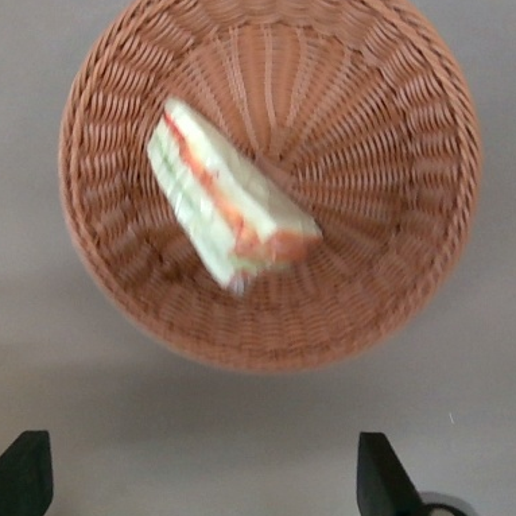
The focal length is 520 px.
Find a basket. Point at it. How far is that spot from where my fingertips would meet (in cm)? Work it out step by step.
Where the fingertips would meet: pixel (208, 439), depth: about 16.3 cm
Basket: pixel (379, 104), depth: about 37.9 cm
Forward = object depth - fingertip depth = 37.9 - 16.3 = 21.6 cm
Right of the fingertips: about 10.8 cm
Down from the fingertips: about -17.5 cm
Distance = sqrt(forward^2 + right^2 + down^2) = sqrt(21.6^2 + 10.8^2 + (-17.5)^2) = 29.8 cm
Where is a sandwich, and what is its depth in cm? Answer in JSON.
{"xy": [231, 212], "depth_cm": 31.3}
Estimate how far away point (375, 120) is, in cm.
38.4
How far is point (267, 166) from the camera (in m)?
0.398
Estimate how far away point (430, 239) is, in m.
0.385
